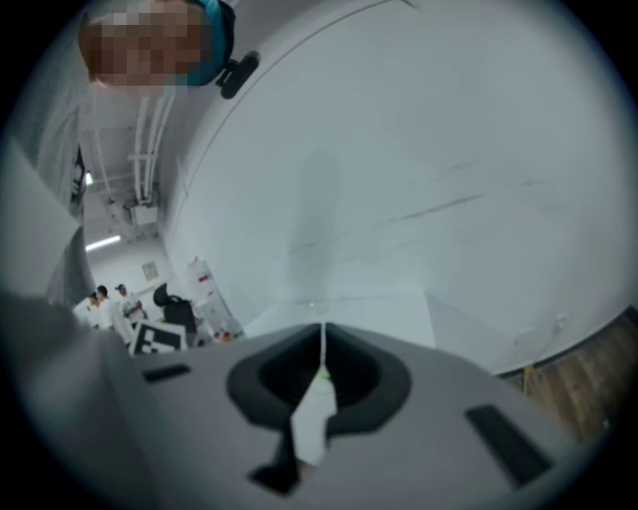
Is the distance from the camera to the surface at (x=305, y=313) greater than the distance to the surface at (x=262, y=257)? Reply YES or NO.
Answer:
NO
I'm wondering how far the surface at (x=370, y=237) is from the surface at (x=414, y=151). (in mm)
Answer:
342 mm
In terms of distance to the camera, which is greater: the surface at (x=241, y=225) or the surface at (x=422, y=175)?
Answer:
The surface at (x=241, y=225)
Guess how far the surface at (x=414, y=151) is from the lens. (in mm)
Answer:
395 mm
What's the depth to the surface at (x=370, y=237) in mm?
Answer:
563 mm
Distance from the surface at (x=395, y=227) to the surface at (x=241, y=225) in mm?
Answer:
924 mm
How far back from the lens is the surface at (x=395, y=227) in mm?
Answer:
507 mm
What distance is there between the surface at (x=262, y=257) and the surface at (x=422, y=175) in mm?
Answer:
919 mm
